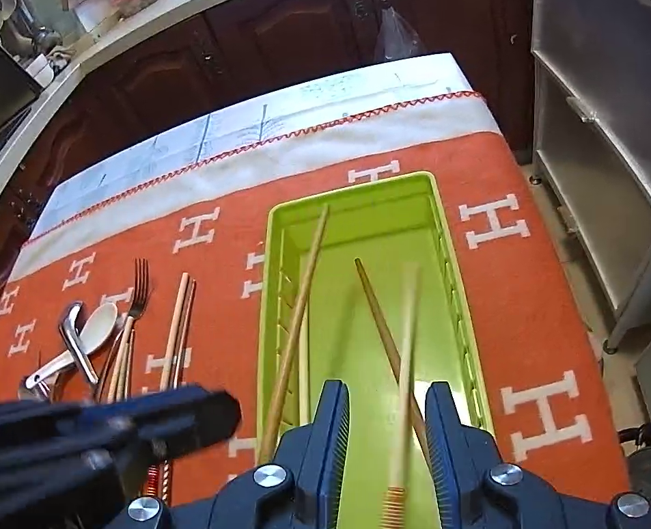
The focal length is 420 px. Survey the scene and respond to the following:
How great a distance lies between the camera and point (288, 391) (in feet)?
0.797

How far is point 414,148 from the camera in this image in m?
0.366

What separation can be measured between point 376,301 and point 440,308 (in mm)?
43

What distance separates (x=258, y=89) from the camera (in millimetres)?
966

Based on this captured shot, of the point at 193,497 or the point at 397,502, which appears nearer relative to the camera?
the point at 397,502

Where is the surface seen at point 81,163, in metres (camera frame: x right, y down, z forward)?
(-0.585, -0.245, 0.857)

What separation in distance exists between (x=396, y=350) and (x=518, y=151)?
1.073 metres

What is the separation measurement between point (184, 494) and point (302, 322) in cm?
14.5

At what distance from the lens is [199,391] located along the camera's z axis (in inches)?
5.52

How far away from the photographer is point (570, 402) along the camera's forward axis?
19.9 cm

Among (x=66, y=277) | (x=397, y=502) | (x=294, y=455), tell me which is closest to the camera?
(x=294, y=455)

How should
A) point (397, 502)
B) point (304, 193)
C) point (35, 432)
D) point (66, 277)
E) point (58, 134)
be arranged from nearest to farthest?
1. point (35, 432)
2. point (397, 502)
3. point (304, 193)
4. point (66, 277)
5. point (58, 134)

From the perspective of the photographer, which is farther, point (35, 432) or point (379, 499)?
point (379, 499)

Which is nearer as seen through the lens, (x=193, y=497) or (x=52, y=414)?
(x=52, y=414)

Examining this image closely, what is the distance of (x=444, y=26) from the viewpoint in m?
0.846

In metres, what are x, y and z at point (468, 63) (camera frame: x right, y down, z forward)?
(0.339, -0.508, 0.917)

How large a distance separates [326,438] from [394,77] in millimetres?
464

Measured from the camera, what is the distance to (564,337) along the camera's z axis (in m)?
0.224

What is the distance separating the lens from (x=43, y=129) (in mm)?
721

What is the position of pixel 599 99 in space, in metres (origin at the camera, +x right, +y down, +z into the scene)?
(0.482, -0.313, 0.602)

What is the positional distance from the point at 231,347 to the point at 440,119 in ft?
0.931

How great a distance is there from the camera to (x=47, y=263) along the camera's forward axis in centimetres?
47.1

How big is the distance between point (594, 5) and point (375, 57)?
0.524 meters
